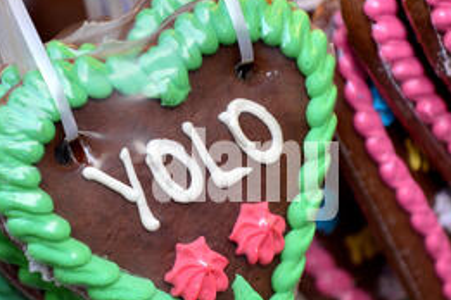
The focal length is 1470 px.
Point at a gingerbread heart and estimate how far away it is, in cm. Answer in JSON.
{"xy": [128, 154], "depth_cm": 60.4}
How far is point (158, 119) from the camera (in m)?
0.610
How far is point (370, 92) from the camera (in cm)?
71.7
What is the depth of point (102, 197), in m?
0.600
